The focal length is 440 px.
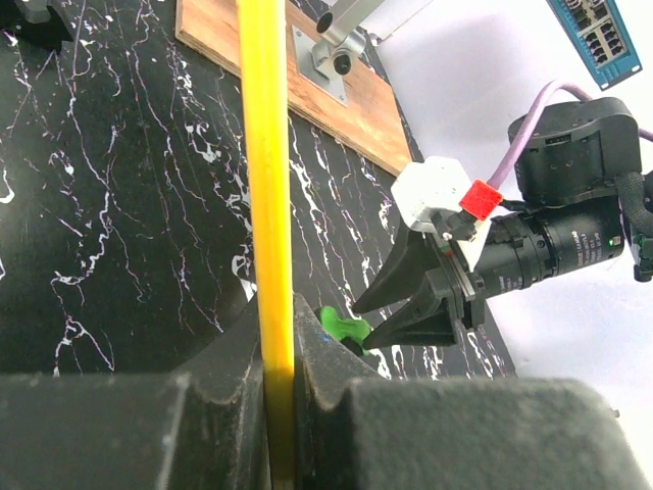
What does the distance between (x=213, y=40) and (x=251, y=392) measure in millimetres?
470

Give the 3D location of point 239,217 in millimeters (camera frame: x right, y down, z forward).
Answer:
(-80, -24, 395)

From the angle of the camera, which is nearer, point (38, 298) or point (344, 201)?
point (38, 298)

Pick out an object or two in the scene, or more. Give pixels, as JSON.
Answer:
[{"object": "purple cable", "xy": [514, 152]}]

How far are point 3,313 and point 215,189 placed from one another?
202mm

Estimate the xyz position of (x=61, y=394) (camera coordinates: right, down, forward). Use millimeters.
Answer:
(-20, 11, 31)

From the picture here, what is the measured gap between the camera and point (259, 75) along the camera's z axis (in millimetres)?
62

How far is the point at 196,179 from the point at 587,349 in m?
0.692

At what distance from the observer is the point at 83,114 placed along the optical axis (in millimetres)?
312

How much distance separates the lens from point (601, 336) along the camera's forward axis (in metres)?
0.738

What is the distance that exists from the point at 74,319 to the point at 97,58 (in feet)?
0.725

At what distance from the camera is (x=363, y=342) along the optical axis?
1.267ft

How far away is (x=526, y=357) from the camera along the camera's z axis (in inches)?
31.65

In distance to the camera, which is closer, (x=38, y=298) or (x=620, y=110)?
(x=38, y=298)

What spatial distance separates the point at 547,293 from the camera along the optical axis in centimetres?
78.2

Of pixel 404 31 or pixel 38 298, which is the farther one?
pixel 404 31

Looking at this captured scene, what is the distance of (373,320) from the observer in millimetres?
495

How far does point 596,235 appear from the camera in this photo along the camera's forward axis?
1.062 feet
